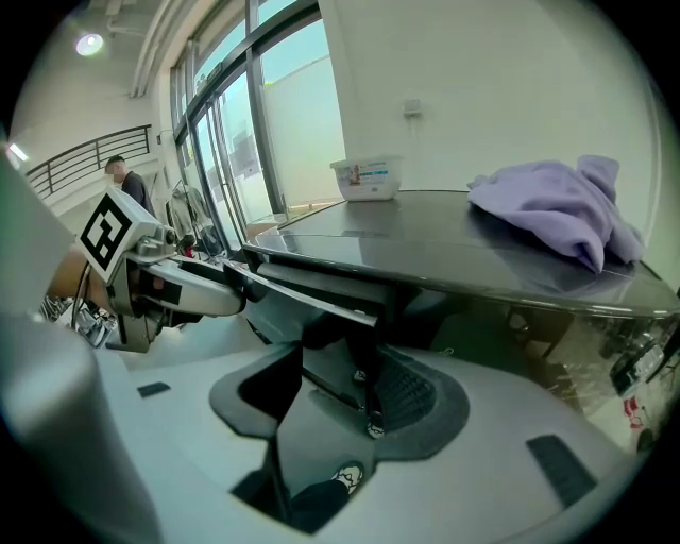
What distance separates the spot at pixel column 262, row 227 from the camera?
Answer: It's roughly 116.5cm from the lens.
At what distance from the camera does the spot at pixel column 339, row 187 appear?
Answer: Estimated at 36.0cm.
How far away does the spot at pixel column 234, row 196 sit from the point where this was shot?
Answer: The camera is 172.9cm from the spot at pixel column 234, row 196.
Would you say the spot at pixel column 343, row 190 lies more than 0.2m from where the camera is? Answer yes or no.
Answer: yes
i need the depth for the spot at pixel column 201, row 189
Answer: About 198.2cm.
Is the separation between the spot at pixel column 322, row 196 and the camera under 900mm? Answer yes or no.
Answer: no
